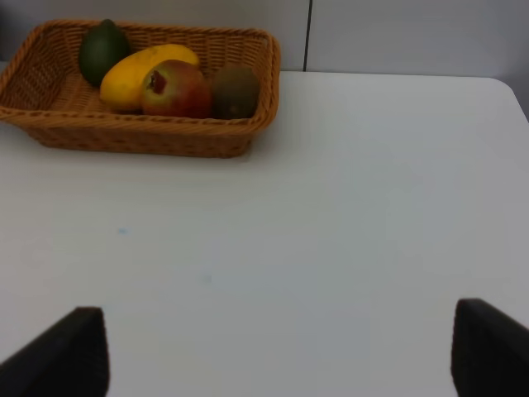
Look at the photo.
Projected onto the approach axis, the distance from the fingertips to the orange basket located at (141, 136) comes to 411 mm.
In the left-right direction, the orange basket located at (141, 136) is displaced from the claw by 131 mm to the left.
